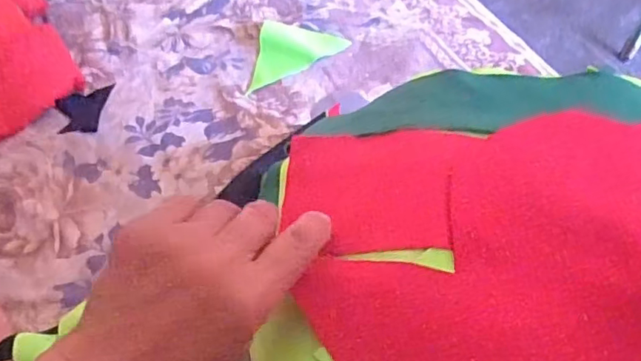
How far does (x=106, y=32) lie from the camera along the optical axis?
94.8cm

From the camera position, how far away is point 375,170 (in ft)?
1.120

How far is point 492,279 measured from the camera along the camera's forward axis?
0.278 metres

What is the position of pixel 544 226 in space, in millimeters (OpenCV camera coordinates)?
(117, 24, 294)

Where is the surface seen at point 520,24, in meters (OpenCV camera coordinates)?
(0.671, -0.525, 1.893)

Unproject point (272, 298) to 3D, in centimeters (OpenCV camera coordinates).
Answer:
(-2.1, 5.1, 24.6)

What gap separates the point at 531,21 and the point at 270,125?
1.418 metres

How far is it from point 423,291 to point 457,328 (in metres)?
0.024

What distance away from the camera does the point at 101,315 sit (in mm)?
236

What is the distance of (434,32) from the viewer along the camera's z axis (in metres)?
0.920

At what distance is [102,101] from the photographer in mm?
839

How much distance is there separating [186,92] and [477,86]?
0.554 m

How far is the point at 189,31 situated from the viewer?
0.952m

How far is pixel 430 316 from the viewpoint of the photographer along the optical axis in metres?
0.277

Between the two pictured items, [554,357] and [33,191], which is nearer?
[554,357]

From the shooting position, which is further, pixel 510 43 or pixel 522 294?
pixel 510 43

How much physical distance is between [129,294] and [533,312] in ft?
0.601

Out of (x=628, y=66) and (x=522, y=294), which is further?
(x=628, y=66)

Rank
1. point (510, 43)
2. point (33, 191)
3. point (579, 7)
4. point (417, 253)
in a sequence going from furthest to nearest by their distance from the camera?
point (579, 7) > point (510, 43) > point (33, 191) > point (417, 253)

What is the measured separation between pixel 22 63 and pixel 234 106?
1.004 feet

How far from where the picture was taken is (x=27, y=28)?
2.713ft

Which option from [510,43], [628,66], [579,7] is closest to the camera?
[510,43]

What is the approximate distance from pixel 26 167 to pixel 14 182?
26mm
